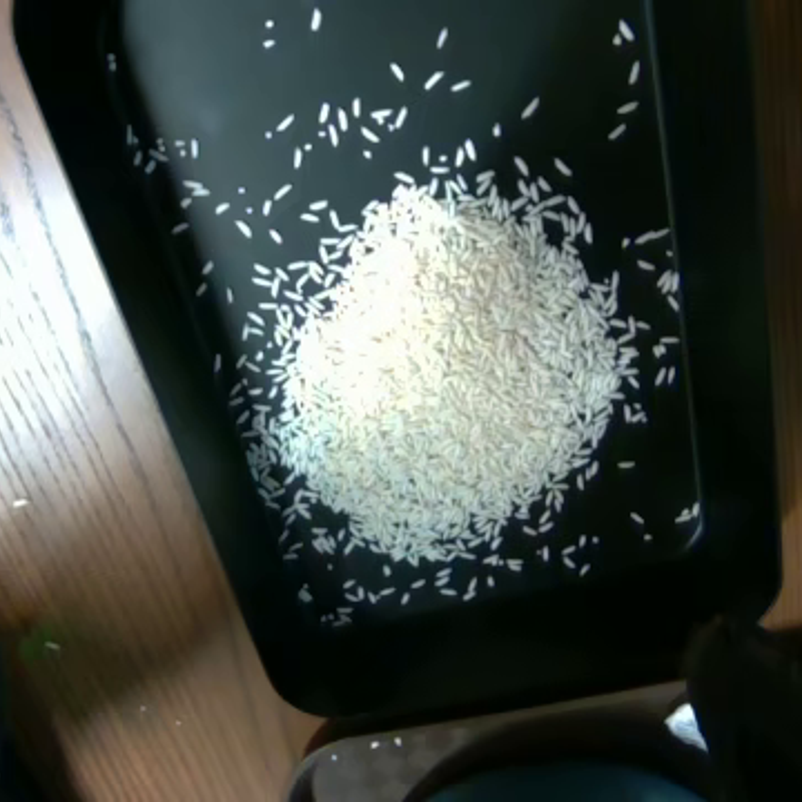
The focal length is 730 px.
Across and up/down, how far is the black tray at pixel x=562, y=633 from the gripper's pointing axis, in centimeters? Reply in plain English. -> The sideways and vertical offset from the gripper's axis to the black tray at pixel x=562, y=633 is 9.2 centimeters to the right and 14.4 centimeters down.
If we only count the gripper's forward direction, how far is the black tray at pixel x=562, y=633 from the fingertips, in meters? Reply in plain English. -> The black tray at pixel x=562, y=633 lies ahead of the gripper tips, along the gripper axis, by 0.154 meters.
